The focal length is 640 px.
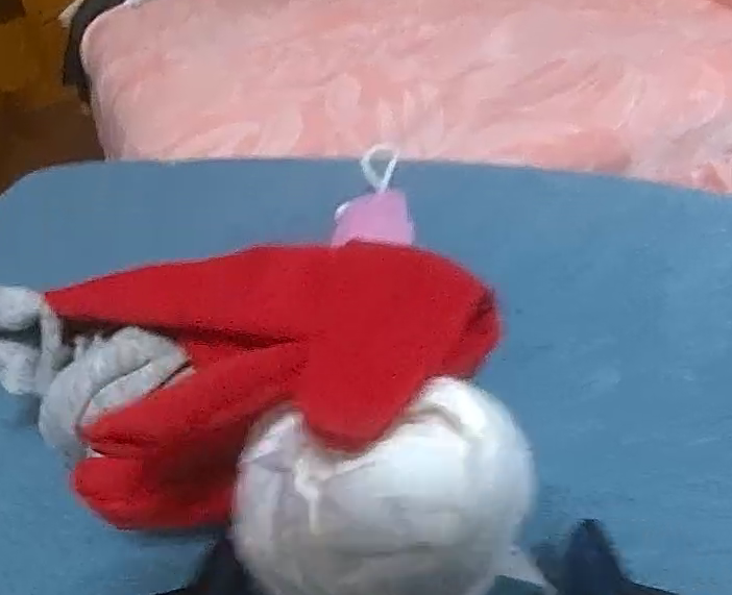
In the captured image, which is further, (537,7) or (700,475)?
(537,7)

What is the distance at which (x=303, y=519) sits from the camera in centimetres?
9.4

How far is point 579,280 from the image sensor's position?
189 millimetres

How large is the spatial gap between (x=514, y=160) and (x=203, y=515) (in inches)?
12.20

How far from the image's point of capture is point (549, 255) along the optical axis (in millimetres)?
200

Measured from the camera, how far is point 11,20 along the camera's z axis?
2411 mm

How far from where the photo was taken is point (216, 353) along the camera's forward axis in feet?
0.472

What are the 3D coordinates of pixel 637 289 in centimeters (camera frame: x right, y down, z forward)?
(8.2, -0.4, 18.2)

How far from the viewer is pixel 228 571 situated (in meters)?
0.097

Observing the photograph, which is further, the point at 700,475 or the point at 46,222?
the point at 46,222

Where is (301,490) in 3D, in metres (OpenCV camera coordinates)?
(-0.010, 0.029, 0.095)

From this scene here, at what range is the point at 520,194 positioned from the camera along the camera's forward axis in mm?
229

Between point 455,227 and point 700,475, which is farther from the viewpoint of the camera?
point 455,227

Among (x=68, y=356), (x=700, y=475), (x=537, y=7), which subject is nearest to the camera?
(x=700, y=475)

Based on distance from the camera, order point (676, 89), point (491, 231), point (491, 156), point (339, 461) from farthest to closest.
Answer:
point (676, 89) > point (491, 156) > point (491, 231) > point (339, 461)

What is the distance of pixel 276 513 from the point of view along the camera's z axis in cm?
9.7

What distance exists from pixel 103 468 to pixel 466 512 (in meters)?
0.077

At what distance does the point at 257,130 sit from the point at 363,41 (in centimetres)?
19.1

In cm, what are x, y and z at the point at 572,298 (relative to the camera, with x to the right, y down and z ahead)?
(6.1, 0.0, 18.4)

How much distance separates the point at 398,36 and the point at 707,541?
53.2cm

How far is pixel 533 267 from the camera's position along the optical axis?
0.198 m
